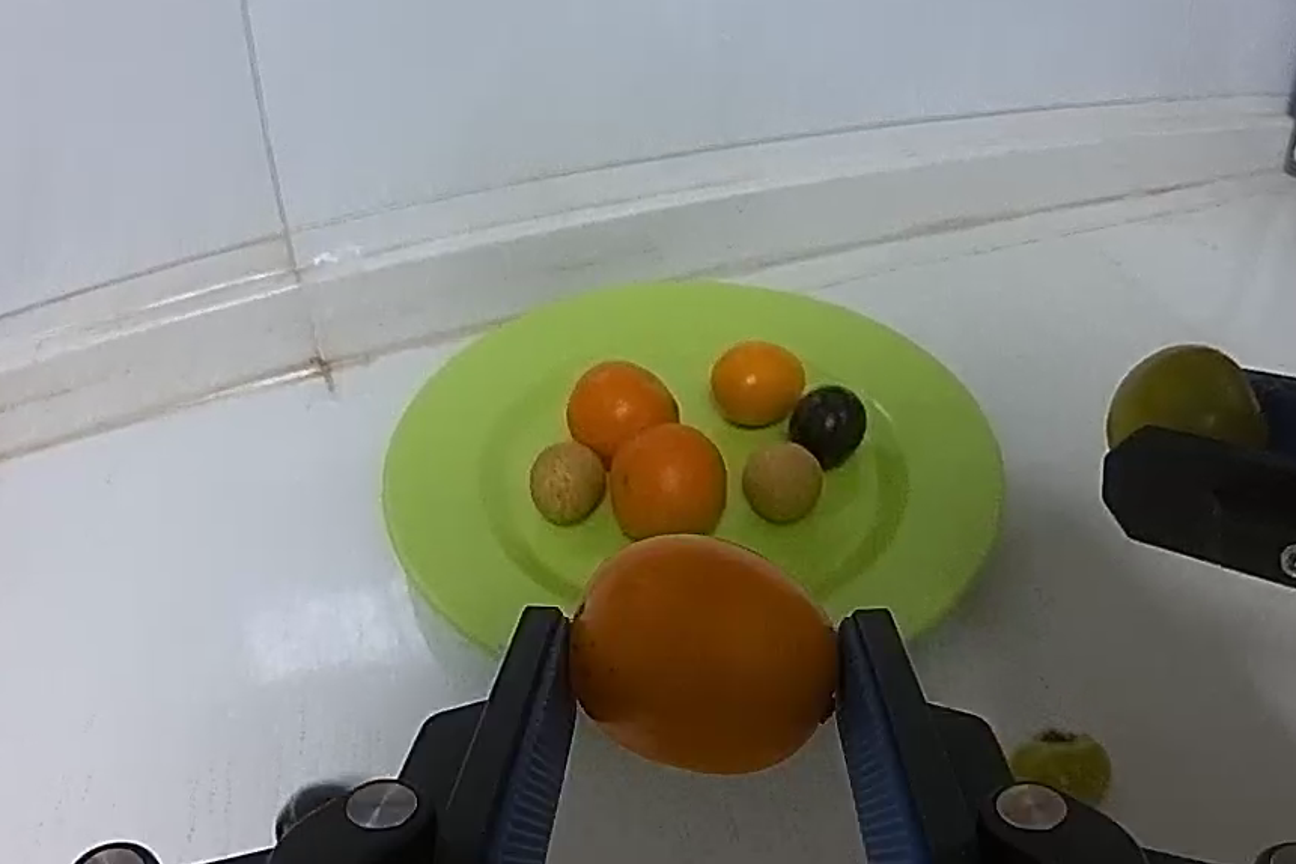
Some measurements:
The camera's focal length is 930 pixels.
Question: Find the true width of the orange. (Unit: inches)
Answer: 1.3 in.

